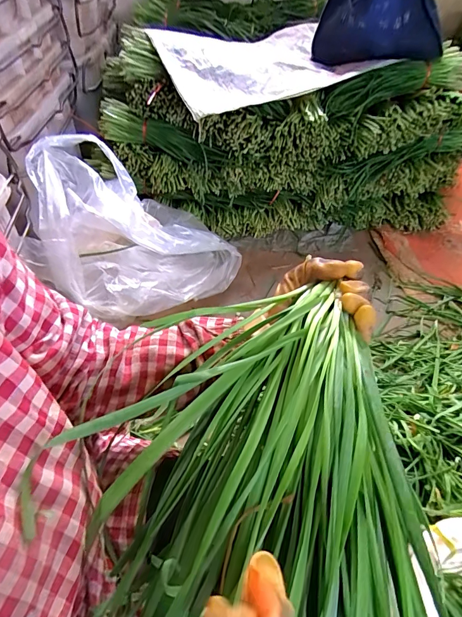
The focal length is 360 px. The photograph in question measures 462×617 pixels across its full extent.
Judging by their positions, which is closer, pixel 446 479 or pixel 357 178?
pixel 446 479

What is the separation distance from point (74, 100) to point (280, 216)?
71.0 cm

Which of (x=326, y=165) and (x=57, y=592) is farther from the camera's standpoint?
(x=326, y=165)

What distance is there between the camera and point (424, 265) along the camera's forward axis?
101.0 centimetres

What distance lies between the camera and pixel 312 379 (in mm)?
258

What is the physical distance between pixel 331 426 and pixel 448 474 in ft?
1.71

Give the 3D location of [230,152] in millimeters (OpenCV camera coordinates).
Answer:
(-3, -412, 941)

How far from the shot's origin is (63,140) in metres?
0.79

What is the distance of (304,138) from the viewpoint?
92.1cm

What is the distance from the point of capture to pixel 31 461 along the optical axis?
0.686 ft

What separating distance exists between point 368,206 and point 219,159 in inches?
18.19

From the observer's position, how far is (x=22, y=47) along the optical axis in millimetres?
768

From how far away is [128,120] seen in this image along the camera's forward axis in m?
0.92

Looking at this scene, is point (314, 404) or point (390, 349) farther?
point (390, 349)

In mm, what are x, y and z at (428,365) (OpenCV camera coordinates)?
(440, 127, 793)

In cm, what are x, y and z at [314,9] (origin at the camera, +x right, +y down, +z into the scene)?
(26.6, -95.0, 113.2)

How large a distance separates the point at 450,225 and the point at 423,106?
378 millimetres

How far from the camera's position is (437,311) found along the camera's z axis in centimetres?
92.3

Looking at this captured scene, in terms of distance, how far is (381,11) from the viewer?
2.812ft

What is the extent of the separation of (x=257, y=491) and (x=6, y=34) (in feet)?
3.15

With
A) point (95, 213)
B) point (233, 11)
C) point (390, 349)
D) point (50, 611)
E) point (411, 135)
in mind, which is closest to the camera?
point (50, 611)

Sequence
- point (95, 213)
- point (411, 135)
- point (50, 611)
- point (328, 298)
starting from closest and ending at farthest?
point (50, 611), point (328, 298), point (95, 213), point (411, 135)

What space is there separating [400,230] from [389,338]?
1.345 feet
